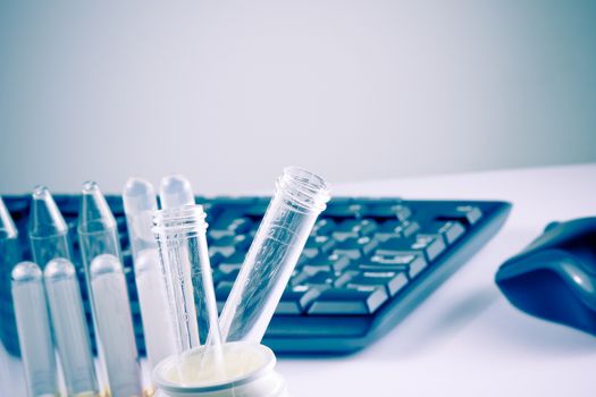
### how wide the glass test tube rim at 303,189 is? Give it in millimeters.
Maybe 18 mm.

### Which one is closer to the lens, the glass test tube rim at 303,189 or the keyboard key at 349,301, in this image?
The glass test tube rim is closest.

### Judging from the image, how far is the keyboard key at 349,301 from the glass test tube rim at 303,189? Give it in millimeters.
Approximately 93 mm.

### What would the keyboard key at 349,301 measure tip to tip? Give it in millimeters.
I make the keyboard key at 349,301 about 31 mm.

